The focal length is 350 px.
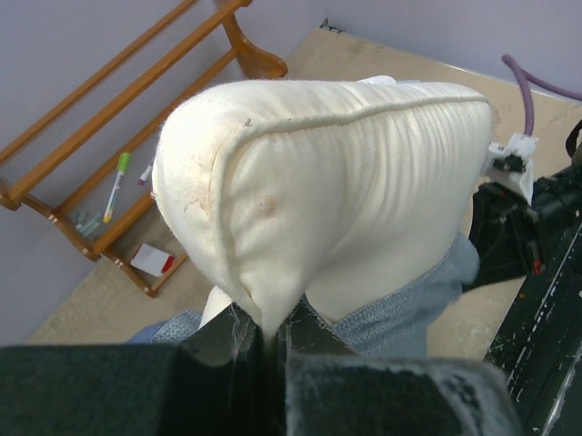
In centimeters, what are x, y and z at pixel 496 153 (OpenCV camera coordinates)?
(19.0, -6.5, 33.3)

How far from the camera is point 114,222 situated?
59.6cm

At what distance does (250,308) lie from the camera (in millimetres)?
91

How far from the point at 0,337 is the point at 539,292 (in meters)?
0.964

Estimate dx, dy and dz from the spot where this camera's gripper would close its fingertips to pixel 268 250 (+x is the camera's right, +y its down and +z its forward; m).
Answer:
(0.001, -0.017, -0.057)

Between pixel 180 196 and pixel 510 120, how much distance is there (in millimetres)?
806

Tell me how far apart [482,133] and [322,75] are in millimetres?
713

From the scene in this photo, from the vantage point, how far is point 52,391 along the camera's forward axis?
0.099 feet

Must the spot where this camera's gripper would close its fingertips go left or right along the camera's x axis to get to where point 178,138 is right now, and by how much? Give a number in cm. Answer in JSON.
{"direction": "left", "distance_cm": 2.1}

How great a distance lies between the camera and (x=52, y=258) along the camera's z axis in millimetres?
673

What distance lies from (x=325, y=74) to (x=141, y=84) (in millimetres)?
487

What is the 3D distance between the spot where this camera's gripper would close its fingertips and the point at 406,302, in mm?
72

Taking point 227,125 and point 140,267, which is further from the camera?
point 140,267

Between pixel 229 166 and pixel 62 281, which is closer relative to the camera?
pixel 229 166

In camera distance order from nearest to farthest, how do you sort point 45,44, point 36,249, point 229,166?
point 229,166
point 45,44
point 36,249

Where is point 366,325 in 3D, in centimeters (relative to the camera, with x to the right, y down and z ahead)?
(3.1, 4.6, 15.7)

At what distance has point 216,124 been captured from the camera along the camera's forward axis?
8.6 centimetres

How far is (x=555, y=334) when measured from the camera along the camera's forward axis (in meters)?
0.527

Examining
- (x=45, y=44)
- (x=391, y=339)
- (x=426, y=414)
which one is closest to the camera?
(x=426, y=414)

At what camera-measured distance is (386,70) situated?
84.3 cm

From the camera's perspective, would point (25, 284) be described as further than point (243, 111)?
Yes

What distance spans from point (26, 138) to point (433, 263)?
60.7cm

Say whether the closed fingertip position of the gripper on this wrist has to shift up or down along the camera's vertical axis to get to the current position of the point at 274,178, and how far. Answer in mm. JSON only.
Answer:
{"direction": "up", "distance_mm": 36}

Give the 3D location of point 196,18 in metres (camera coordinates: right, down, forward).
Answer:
(-0.181, -0.372, 0.642)

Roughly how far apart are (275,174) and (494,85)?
0.847 metres

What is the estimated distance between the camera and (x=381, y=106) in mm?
151

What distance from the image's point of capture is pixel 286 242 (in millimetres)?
94
